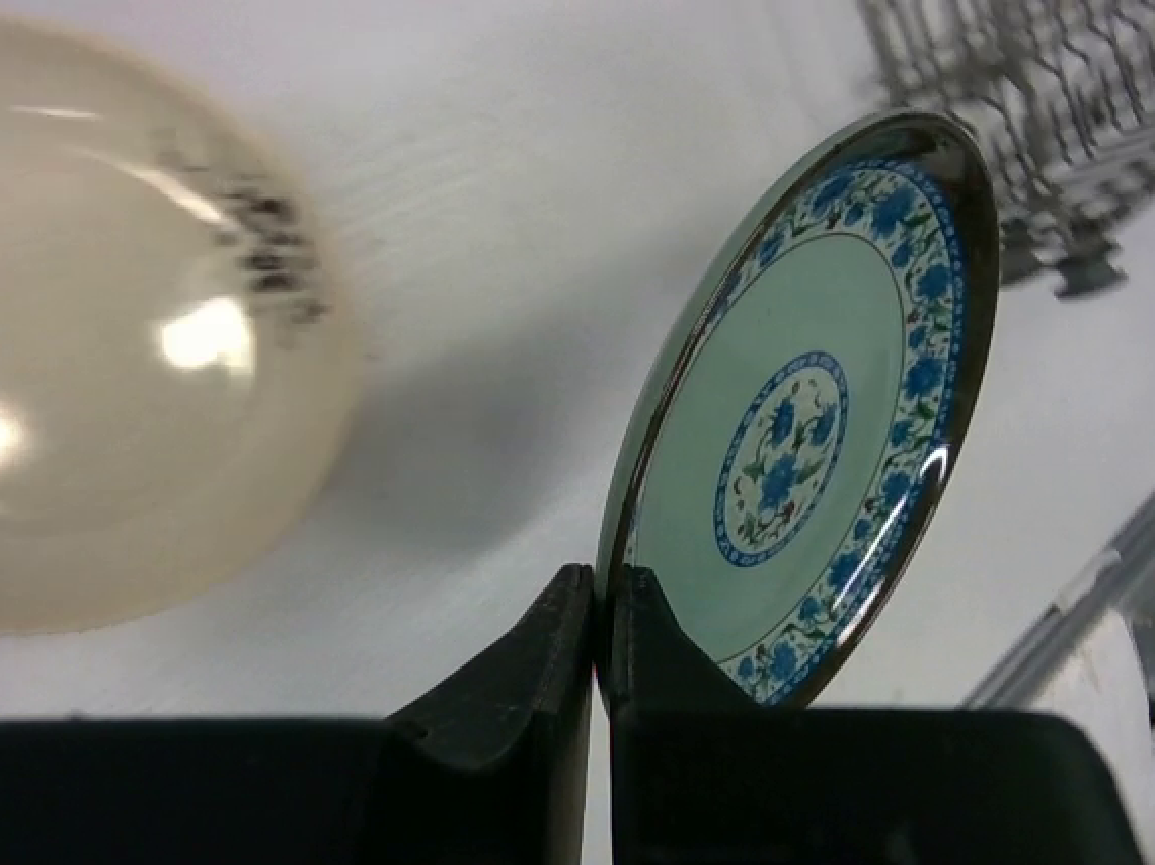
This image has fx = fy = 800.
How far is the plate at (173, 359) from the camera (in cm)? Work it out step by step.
Physical size ~ 16.2 cm
Edges: (170, 80), (170, 604)
Size in pixels = 604 - 80 = 524 px
Distance = focal length * physical size / size in pixels = 800 * 16.2 / 524 = 24.7 cm
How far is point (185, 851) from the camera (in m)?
0.03
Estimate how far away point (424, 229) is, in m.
0.28
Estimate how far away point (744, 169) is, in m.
0.35
